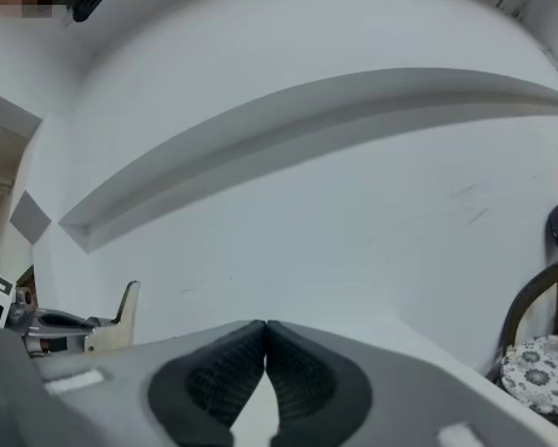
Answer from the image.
(1) distance from camera to point (289,217), in centimeters?
Solution: 56.0 centimetres
(2) How far is point (303,129) from where the picture was taken, in centimeters?
Solution: 60.3 centimetres
(3) the depth at point (311,108), in centimeters?
Solution: 56.0 centimetres
(4) Distance of point (416,267) from the lens, in centimeters?
Solution: 49.3 centimetres
(5) Work out which of point (183,102) and point (384,114) is closer to the camera.
Solution: Point (183,102)
